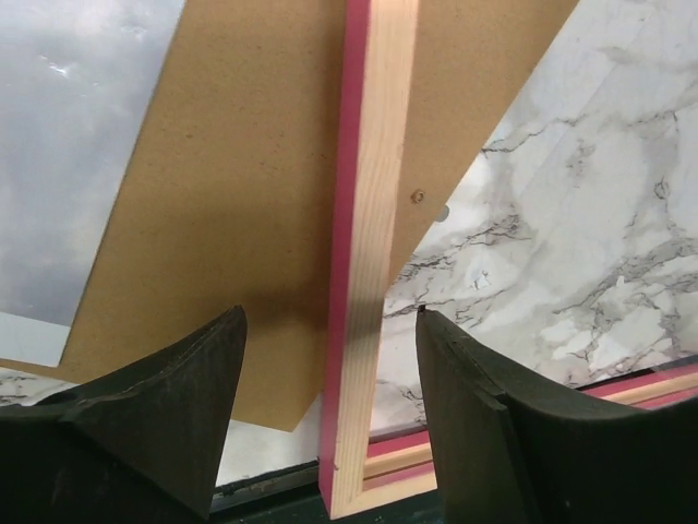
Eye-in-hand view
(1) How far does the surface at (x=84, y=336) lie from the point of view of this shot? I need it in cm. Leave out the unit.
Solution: 14.5
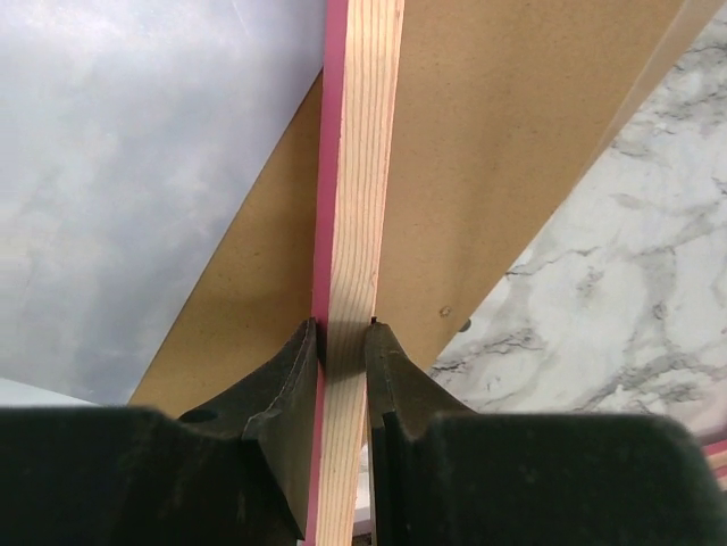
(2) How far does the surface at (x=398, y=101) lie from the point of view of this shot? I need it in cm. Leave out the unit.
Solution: 14.9
